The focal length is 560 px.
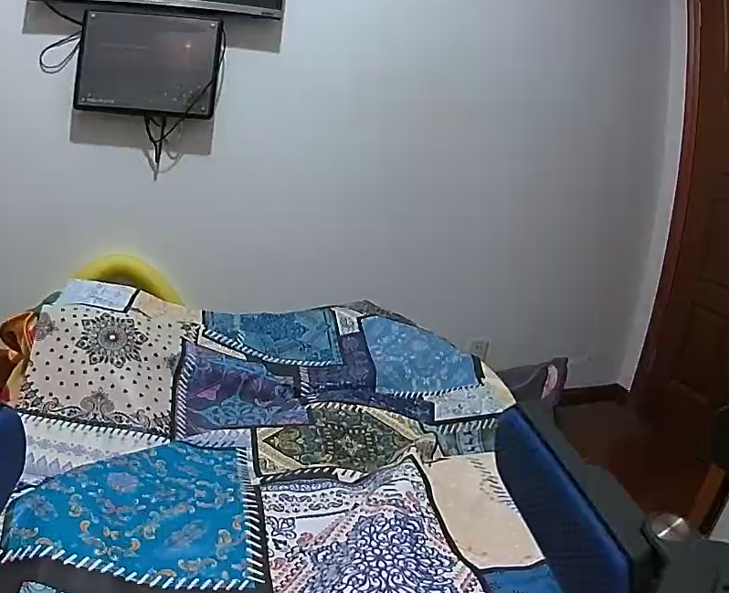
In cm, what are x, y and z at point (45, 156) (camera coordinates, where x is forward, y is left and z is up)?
(139.5, 91.2, 39.9)

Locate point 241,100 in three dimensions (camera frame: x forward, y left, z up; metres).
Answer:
(1.547, 0.350, 0.573)

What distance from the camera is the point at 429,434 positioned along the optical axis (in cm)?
77.6

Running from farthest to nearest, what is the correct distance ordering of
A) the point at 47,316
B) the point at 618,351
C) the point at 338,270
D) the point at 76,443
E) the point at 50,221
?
the point at 618,351
the point at 338,270
the point at 50,221
the point at 47,316
the point at 76,443

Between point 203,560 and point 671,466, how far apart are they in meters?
2.080

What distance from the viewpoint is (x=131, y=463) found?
0.531 meters

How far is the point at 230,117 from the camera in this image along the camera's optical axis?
5.086ft

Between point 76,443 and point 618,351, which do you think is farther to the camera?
point 618,351

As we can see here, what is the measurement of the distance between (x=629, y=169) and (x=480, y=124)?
774 millimetres

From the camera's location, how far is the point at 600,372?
2384 mm

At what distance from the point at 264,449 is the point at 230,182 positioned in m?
1.123

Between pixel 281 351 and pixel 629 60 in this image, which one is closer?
pixel 281 351

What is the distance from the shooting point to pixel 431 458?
2.266 ft

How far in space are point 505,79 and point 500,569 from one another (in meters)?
1.740

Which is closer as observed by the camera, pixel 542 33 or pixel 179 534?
pixel 179 534

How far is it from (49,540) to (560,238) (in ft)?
6.623

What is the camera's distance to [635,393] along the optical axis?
2.311 metres

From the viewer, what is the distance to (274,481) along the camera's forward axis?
21.87 inches

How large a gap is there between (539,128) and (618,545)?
202.9 cm

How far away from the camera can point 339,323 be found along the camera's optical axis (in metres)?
1.099

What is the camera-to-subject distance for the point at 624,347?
2.390 m

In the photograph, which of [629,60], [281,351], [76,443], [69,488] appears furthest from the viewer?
[629,60]

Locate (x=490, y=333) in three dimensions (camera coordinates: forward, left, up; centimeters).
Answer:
(209.0, -47.7, -14.1)
